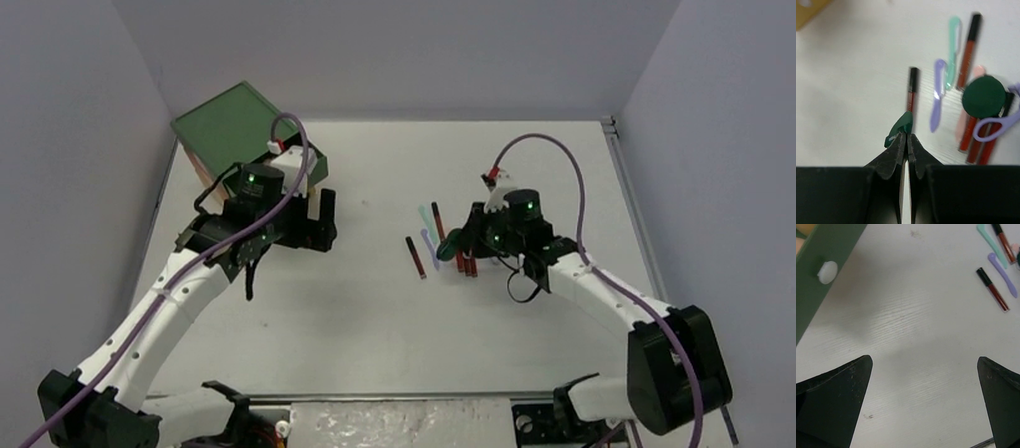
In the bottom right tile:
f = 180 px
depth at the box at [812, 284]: 15.2 centimeters.
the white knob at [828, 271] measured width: 1.5 centimeters.
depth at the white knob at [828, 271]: 15.4 centimeters.
